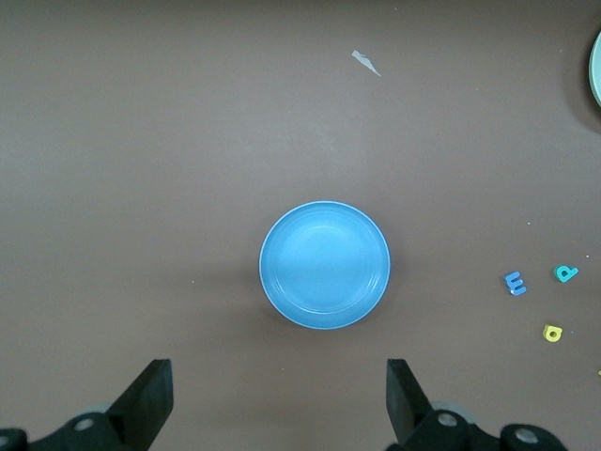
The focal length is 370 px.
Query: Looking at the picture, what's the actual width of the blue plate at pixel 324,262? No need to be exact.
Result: Roughly 20 cm.
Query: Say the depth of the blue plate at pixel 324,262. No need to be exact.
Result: I'd estimate 57 cm.
